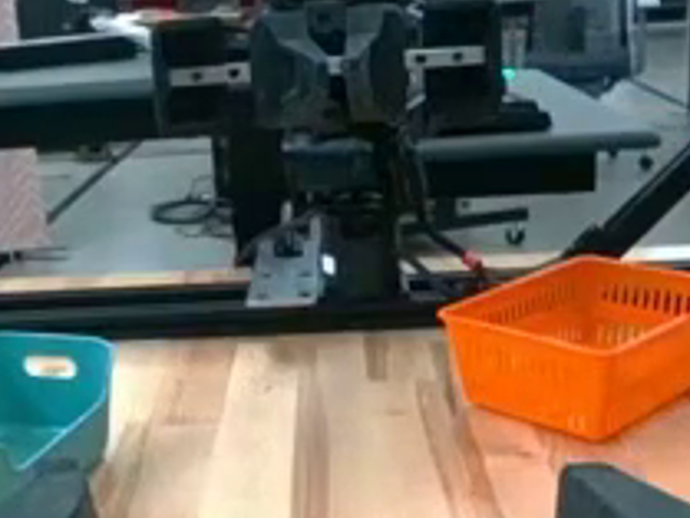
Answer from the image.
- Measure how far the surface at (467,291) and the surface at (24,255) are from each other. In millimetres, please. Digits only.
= 3380
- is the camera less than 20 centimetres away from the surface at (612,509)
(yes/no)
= Yes.
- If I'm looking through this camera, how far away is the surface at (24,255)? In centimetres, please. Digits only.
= 390.8
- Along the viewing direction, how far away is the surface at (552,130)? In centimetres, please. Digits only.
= 116.1
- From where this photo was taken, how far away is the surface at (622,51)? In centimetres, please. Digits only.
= 502.7
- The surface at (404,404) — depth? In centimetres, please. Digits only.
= 63.8
